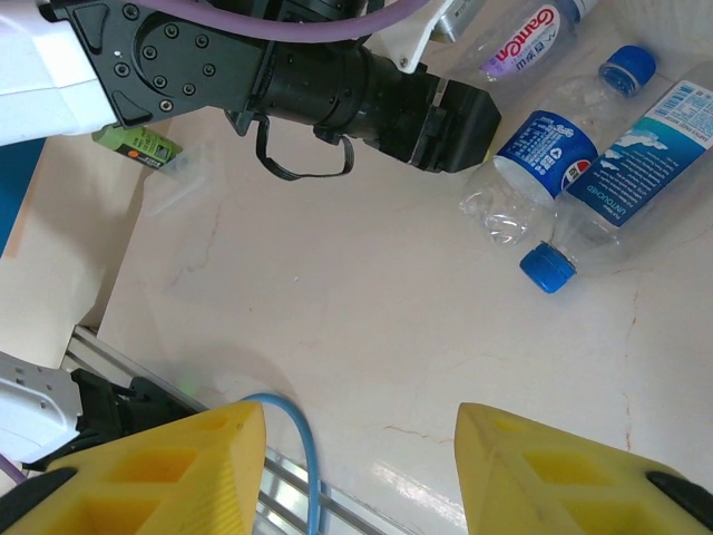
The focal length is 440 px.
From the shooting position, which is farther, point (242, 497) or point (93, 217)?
point (93, 217)

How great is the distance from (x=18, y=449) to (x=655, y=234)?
1.656 feet

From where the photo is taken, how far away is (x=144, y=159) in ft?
2.012

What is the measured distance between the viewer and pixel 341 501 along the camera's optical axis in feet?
1.204

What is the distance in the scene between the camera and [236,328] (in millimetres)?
488

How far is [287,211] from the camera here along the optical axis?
488mm

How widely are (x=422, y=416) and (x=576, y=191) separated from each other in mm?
199

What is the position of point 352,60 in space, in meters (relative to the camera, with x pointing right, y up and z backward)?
(-0.001, 0.119, -0.251)

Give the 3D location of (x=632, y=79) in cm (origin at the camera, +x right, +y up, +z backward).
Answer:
(18.6, 12.6, -29.0)

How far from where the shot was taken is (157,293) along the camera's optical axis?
59.0 centimetres

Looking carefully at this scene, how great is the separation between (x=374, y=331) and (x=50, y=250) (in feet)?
1.795

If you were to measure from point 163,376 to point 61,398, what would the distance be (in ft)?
0.567

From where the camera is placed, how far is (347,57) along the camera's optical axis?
0.813 ft

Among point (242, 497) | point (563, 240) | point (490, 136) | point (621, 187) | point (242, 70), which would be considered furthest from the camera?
point (490, 136)

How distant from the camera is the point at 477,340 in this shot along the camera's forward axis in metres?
0.335

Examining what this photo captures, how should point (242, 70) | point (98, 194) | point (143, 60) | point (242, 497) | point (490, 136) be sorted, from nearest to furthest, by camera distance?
point (242, 497), point (143, 60), point (242, 70), point (490, 136), point (98, 194)

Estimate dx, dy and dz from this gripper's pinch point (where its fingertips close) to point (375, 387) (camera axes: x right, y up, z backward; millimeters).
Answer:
(17, -69, -280)

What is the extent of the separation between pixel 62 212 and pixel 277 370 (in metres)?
0.461

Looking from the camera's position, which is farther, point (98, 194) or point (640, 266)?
point (98, 194)

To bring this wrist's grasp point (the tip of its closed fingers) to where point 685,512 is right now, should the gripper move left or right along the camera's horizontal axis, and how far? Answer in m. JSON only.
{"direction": "right", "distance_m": 0.041}

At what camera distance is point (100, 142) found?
1.870ft

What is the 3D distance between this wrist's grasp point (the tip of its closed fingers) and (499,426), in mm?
29

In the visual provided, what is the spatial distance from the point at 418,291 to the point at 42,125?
0.277 metres

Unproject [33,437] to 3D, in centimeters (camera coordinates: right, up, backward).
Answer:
(-25.9, -13.7, -35.0)

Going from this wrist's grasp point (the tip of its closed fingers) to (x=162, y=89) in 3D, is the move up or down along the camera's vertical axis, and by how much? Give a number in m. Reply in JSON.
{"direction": "up", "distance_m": 0.118}

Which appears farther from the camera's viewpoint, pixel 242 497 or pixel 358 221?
pixel 358 221

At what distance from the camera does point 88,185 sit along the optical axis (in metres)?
0.676
